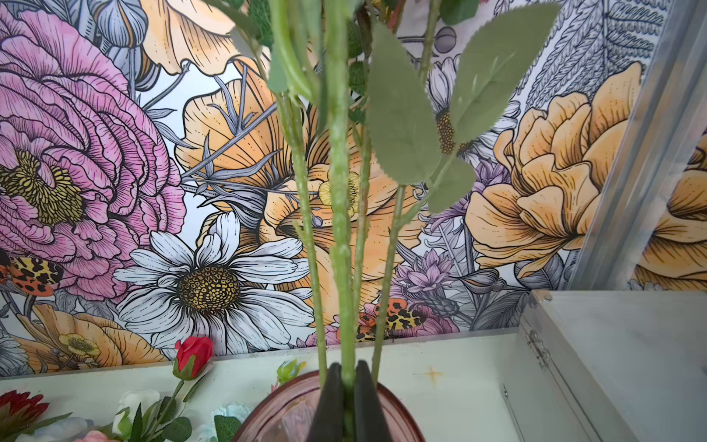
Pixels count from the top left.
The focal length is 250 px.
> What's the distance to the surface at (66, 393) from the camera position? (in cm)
41.5 cm
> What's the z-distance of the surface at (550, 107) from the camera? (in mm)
278 mm
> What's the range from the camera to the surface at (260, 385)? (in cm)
38.4 cm
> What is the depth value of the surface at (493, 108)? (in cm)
12.5 cm
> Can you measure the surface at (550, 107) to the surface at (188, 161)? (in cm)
42.6 cm
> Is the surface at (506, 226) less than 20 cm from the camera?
No
